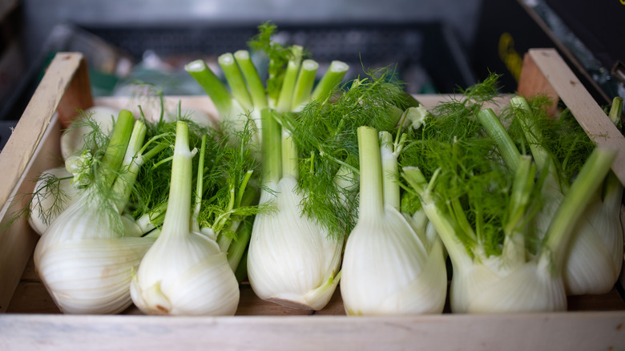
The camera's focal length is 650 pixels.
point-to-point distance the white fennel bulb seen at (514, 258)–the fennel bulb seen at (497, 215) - 4.0 cm
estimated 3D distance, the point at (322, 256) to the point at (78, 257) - 22.4 cm
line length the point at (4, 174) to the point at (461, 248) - 43.5 cm
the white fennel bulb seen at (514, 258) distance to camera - 56.8 cm
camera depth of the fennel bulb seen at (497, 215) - 57.1 cm
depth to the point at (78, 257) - 58.3 cm
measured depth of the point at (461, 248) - 58.9 cm
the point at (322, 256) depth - 62.1 cm
